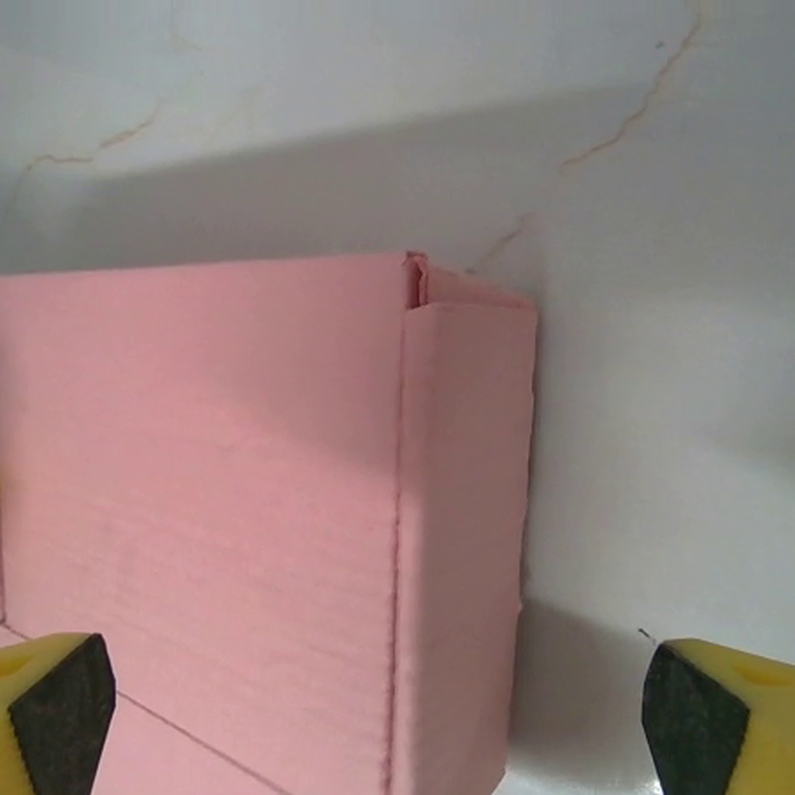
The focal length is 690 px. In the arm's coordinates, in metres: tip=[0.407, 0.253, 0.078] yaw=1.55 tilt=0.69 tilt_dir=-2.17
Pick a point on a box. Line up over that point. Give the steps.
Box: pixel (197, 562)
Going straight down, the gripper lands at: (547, 553)
Offset right in the picture ≈ -0.060 m
Offset up in the picture ≈ -0.001 m
Picture right, in the arm's axes = (cos(yaw), sin(yaw)) = (cos(1.55), sin(1.55)) = (0.021, 1.000)
Picture up, in the arm's axes = (-sin(yaw), cos(yaw)) = (-1.000, 0.021)
Move = offset right * picture right + offset up * picture up = -0.060 * (0.021, 1.000) + (-0.001) * (-1.000, 0.021) = (0.000, -0.060) m
Goal = tip + move = (0.407, 0.253) + (0.000, -0.060) = (0.407, 0.193) m
Length of the move = sqrt(0.000^2 + (-0.060)^2) = 0.060 m
Lined up before the move (within 0.02 m)? 0.060 >= 0.02, so no
